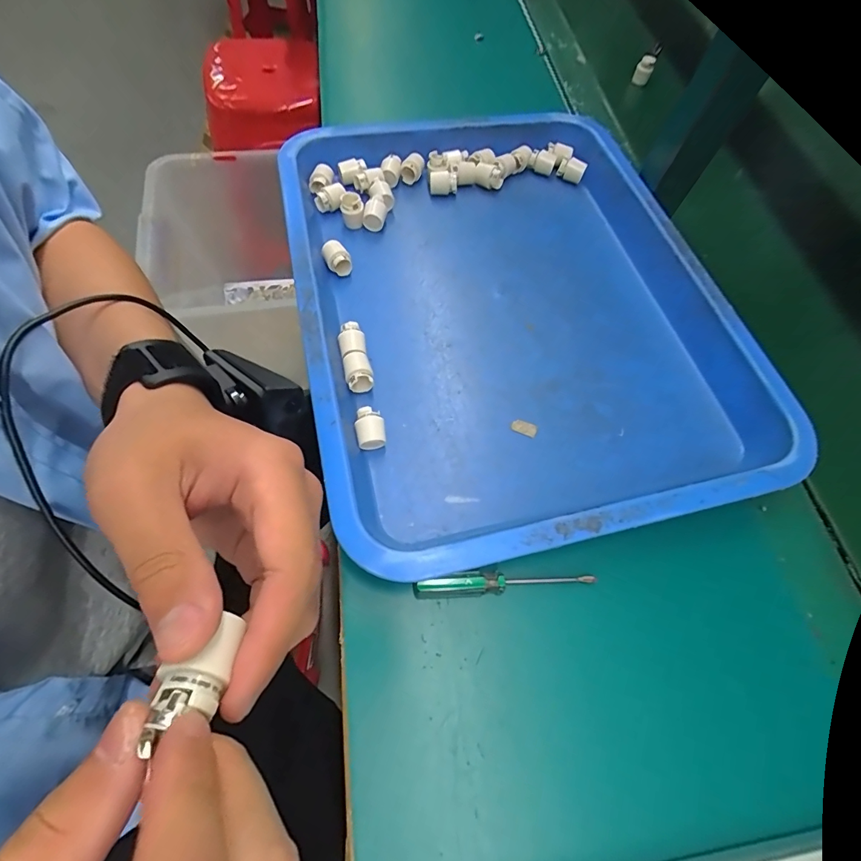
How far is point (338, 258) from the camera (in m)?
0.367
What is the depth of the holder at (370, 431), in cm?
30.6
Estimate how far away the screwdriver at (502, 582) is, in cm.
27.1
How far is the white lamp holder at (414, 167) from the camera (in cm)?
43.9
